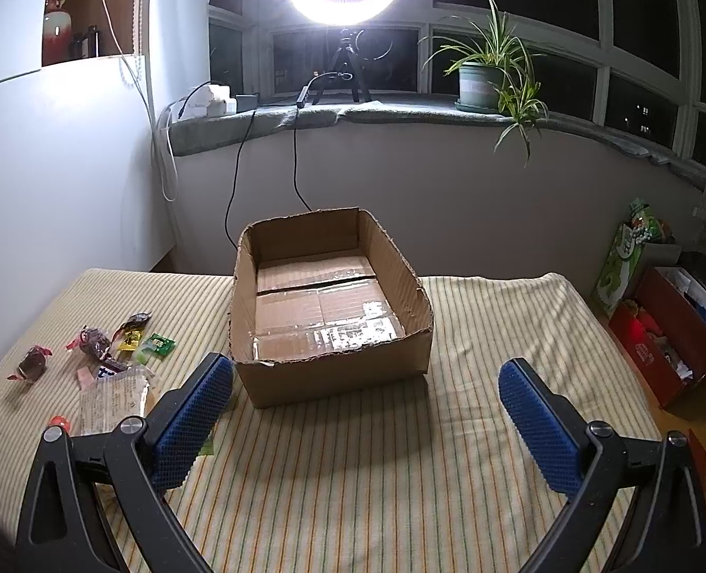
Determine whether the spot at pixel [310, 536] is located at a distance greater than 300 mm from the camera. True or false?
False.
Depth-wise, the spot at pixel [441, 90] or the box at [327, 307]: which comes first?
The box at [327, 307].
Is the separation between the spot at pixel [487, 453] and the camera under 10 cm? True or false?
False.
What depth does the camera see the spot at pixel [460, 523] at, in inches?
6.6 in.
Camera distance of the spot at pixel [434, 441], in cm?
22.8 cm.
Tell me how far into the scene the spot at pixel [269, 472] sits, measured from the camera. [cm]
21.1 cm.
